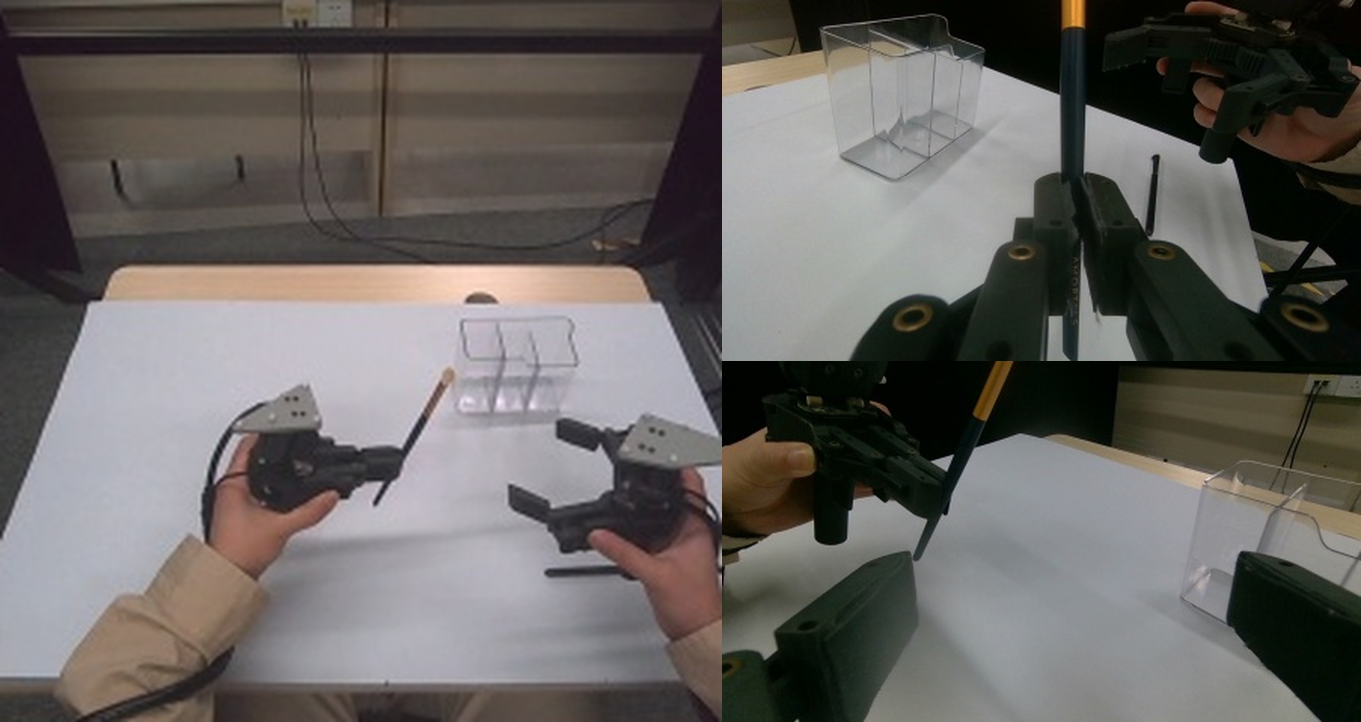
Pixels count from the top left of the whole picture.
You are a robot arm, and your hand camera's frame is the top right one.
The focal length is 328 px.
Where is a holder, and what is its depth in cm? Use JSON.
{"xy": [903, 91], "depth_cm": 22.3}
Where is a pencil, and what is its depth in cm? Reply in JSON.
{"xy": [1072, 96], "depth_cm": 9.1}
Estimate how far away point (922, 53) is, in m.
0.223
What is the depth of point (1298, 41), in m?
0.195
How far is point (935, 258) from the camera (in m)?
0.213
